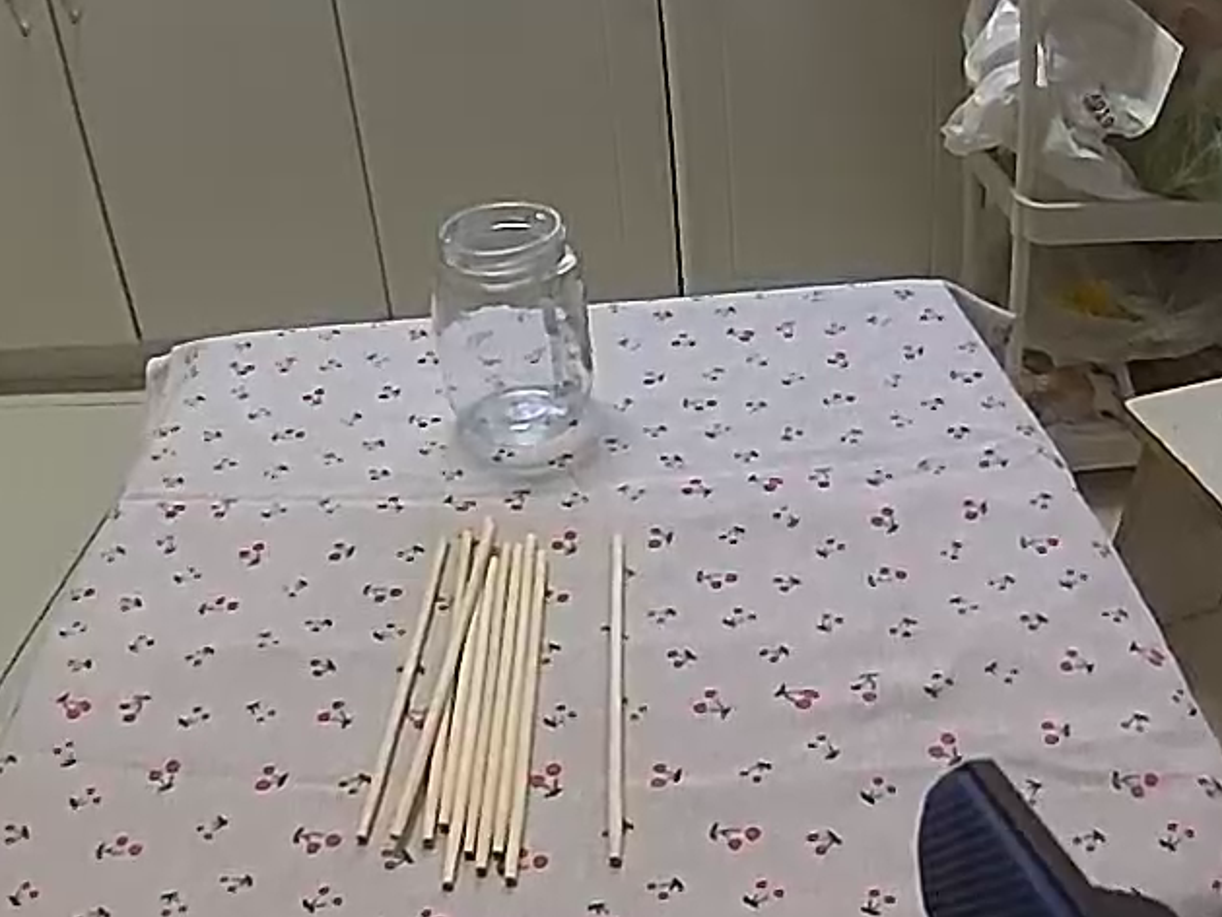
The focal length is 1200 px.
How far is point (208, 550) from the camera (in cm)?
62.3
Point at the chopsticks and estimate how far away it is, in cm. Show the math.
Pixel: (494, 698)
Edges: (394, 698), (536, 713)
Size in pixels = sqrt((536 - 394)**2 + (713 - 698)**2) = 143 px
Physical size ~ 6.3 cm
Depth = focal length * physical size / size in pixels = 1200 * 6.3 / 143 = 52.9 cm
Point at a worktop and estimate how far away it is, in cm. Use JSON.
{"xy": [912, 630], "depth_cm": 49.3}
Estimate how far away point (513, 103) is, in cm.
136.3
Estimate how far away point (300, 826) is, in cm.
45.5
